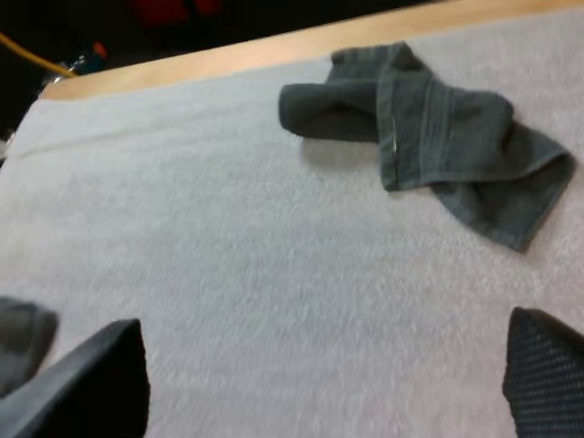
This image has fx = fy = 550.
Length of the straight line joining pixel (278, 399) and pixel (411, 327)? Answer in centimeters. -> 11.7
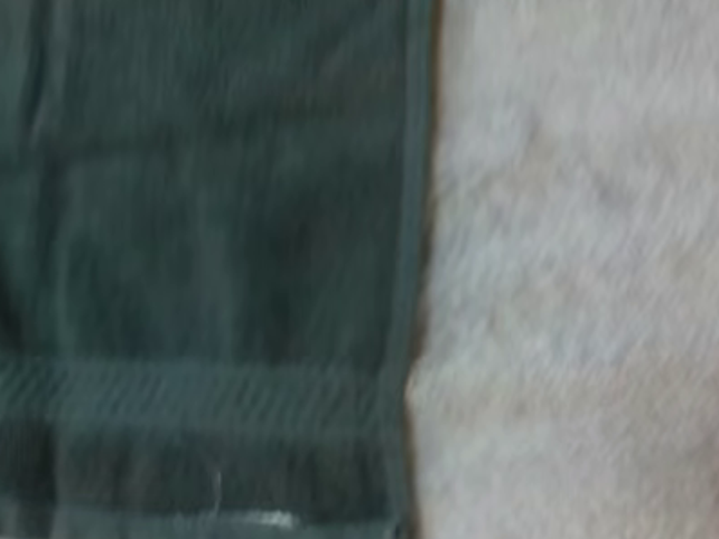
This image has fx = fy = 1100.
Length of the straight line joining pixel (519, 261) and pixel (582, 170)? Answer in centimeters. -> 3.5
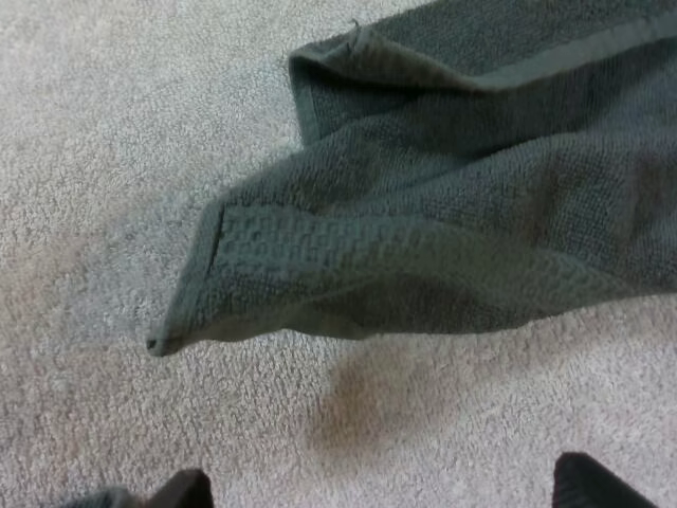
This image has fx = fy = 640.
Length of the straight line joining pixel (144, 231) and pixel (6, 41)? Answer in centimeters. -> 9.7
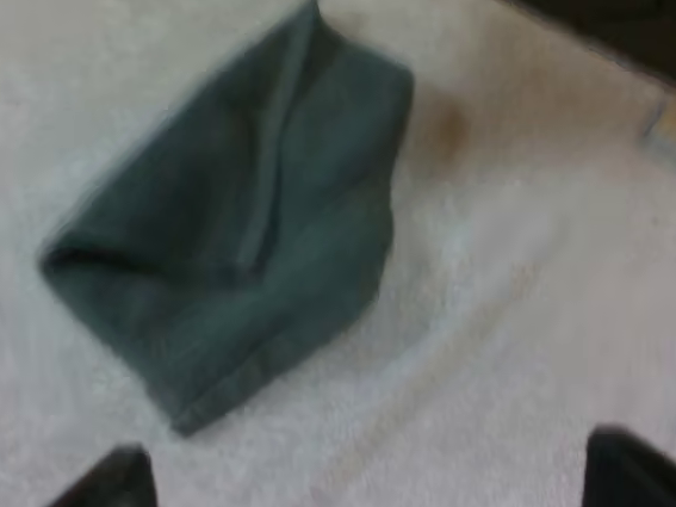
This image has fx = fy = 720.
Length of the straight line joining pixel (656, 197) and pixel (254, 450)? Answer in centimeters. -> 30.2
